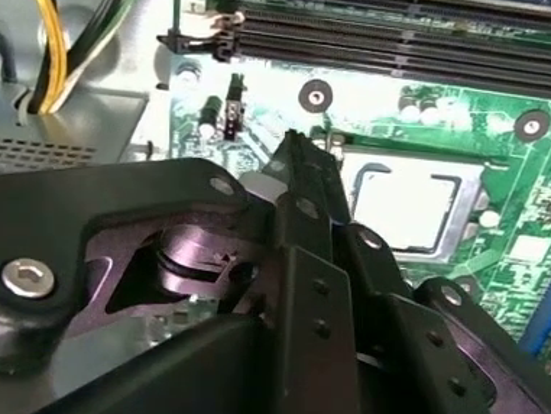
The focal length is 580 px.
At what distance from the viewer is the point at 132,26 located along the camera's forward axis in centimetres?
19.1

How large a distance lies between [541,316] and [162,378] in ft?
0.70

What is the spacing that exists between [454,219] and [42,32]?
0.16m

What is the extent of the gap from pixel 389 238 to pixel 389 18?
0.08m

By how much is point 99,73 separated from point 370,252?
0.410 ft

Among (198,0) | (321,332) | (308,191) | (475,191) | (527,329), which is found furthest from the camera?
(527,329)

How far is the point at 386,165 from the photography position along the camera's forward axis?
0.20 meters

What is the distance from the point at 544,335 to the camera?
0.24 metres

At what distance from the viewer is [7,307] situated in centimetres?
6.5

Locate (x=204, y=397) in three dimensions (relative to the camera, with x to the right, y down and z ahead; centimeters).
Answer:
(-0.9, 2.4, 7.3)

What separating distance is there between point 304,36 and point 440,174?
0.07m

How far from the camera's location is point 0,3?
189 mm

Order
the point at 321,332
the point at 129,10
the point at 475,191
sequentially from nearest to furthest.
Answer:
the point at 321,332 → the point at 129,10 → the point at 475,191

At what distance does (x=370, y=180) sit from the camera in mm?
207

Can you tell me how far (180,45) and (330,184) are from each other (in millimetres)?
65

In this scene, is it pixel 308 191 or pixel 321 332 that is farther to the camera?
pixel 308 191

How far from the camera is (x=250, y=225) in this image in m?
0.12

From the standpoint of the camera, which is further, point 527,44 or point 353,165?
point 353,165

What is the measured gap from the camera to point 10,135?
0.564 feet

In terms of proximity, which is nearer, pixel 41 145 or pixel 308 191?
pixel 308 191

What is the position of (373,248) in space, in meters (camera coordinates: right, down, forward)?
(0.022, 0.009, 0.128)

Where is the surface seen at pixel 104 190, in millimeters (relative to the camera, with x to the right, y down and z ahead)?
(-28, -3, 94)

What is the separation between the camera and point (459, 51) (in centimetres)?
18.0
